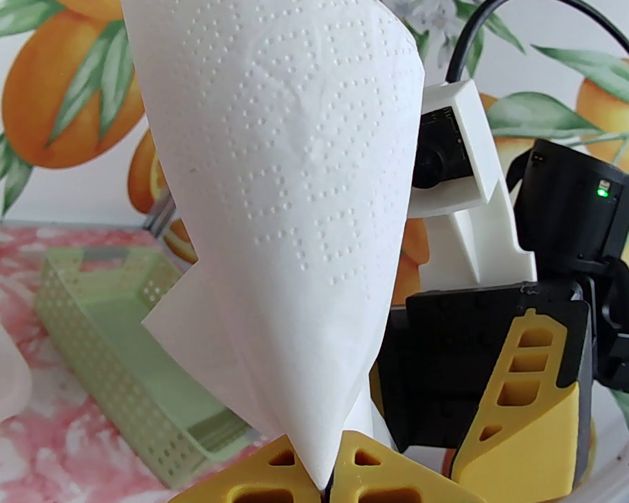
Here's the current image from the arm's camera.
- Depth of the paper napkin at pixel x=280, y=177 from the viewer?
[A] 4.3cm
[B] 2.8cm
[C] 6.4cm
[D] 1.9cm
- C
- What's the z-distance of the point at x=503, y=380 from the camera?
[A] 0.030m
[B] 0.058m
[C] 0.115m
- C
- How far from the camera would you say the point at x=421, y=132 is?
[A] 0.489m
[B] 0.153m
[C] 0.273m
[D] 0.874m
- B
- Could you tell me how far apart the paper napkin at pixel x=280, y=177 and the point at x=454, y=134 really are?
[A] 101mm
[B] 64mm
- A
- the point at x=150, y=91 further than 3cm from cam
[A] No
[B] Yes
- B
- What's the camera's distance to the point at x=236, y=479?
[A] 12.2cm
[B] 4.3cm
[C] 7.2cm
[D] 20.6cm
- C
